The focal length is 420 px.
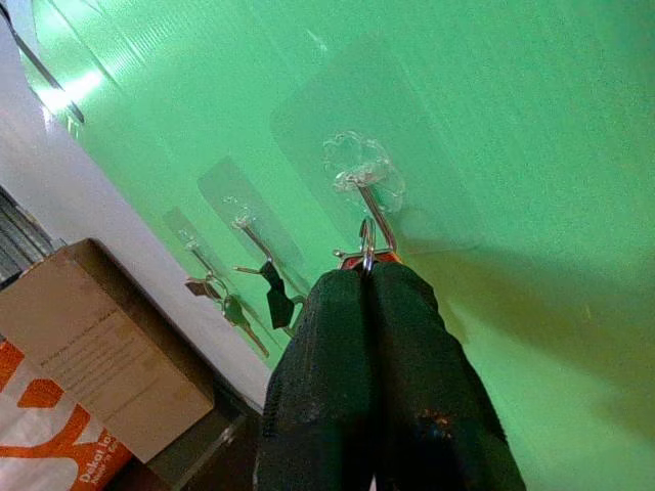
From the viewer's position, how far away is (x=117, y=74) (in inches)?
7.19

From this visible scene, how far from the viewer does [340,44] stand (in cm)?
9.0

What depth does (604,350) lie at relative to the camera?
0.10 metres

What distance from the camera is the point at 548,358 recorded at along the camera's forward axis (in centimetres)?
11.0

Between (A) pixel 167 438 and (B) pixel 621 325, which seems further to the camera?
(A) pixel 167 438

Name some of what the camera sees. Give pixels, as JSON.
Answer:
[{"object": "key ring", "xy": [366, 249]}]

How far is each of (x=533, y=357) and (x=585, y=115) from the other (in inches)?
2.78

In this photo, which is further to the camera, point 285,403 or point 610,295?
point 610,295

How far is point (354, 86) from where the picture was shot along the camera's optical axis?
94 millimetres

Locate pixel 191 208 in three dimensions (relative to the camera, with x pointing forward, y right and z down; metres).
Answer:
(0.229, -0.075, -0.020)

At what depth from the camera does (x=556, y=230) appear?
3.33 inches

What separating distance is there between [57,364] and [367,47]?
815mm

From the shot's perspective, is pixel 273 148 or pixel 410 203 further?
pixel 273 148

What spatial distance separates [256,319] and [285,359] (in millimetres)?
229

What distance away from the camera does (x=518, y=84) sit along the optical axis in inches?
2.83

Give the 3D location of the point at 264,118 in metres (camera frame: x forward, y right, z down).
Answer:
(0.123, -0.019, -0.037)

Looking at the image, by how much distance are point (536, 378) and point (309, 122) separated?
0.10m

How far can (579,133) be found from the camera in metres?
0.07
